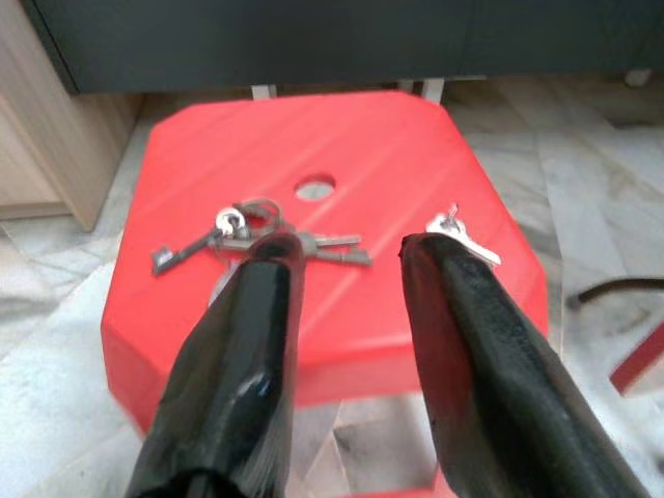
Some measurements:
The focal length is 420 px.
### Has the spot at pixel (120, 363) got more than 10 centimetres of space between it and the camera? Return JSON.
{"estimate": true}

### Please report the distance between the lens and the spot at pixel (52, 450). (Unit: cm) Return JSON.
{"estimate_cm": 59.6}

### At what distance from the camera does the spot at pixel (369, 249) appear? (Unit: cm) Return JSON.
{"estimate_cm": 25.9}

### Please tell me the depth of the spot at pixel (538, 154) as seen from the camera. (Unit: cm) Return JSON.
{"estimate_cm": 102.0}

